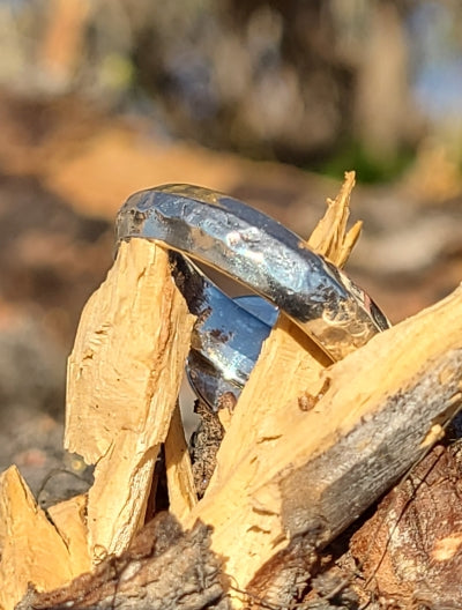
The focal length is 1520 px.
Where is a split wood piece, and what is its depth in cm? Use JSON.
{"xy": [125, 387], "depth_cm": 11.8}
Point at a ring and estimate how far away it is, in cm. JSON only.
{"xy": [256, 272], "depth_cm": 11.1}
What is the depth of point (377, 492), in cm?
11.1
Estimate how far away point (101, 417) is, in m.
0.120
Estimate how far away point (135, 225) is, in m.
0.117
